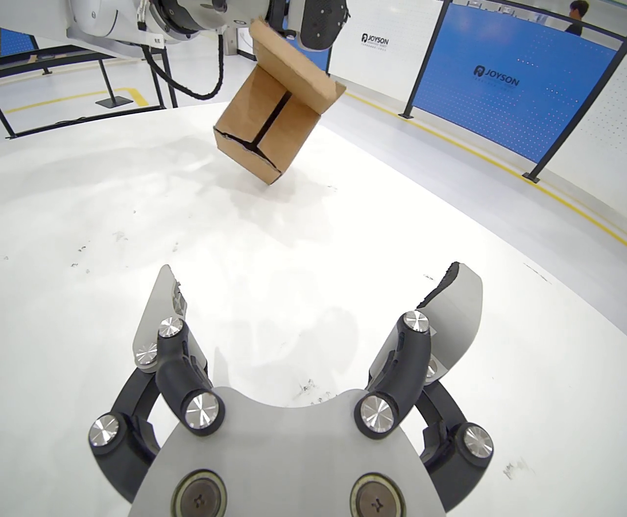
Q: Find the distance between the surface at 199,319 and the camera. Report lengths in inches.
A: 7.7 inches
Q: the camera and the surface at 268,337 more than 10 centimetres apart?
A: yes
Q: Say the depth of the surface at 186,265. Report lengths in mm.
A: 230 millimetres
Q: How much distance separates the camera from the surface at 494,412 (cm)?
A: 16.4 centimetres
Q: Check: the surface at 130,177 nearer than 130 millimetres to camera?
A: no
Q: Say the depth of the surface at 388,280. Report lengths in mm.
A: 237 millimetres
